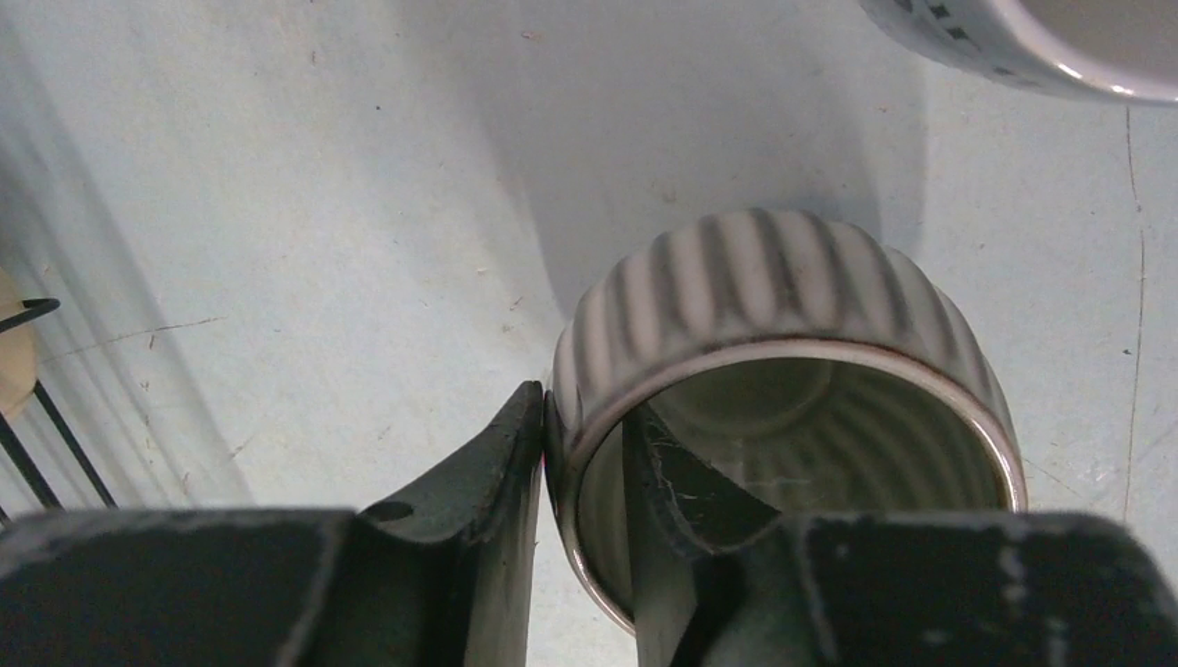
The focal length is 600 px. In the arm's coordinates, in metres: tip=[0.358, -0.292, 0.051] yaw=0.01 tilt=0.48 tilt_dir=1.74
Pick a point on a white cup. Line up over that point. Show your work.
White cup: at (1062, 47)
Where the gripper would land: (586, 407)
Error right in the image ≈ 0.058 m
Error up in the image ≈ 0.078 m
Image right, in the arm's axes = (cos(yaw), sin(yaw)) = (cos(0.01), sin(0.01)) = (1.000, 0.010)
Image up, in the arm's axes = (-sin(yaw), cos(yaw)) = (-0.010, 1.000)
Move = error right × image right + error up × image up = 0.058 × (1.000, 0.010) + 0.078 × (-0.010, 1.000) = (0.057, 0.079) m
New position = tip + move = (0.358, -0.292) + (0.057, 0.079) = (0.415, -0.213) m
Length of the move = √(0.057² + 0.079²) = 0.097 m
Lined up to begin with (within 0.02 m)? 0.097 ≥ 0.02, so no
